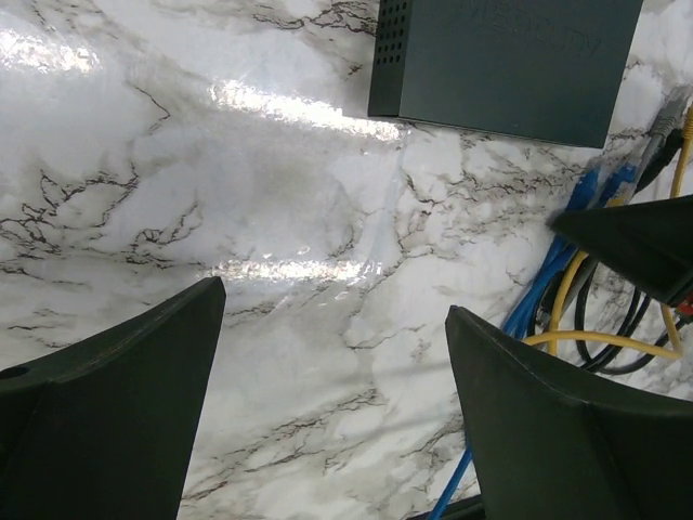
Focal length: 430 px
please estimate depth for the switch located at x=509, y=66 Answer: The switch located at x=509, y=66 sits about 0.203 meters away.
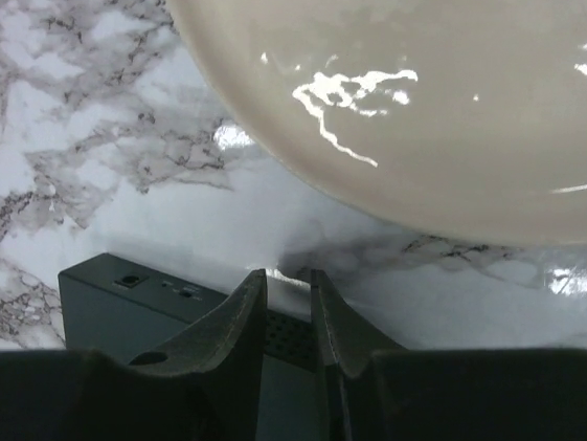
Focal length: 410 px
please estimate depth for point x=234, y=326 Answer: Point x=234, y=326 sits about 0.095 meters away.
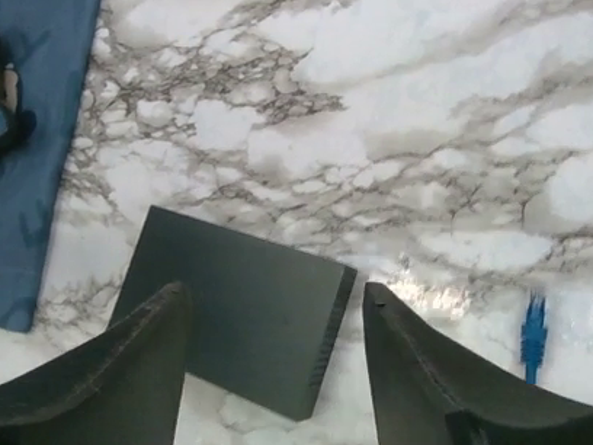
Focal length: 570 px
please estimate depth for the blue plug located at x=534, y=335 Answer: The blue plug located at x=534, y=335 sits about 0.307 meters away.
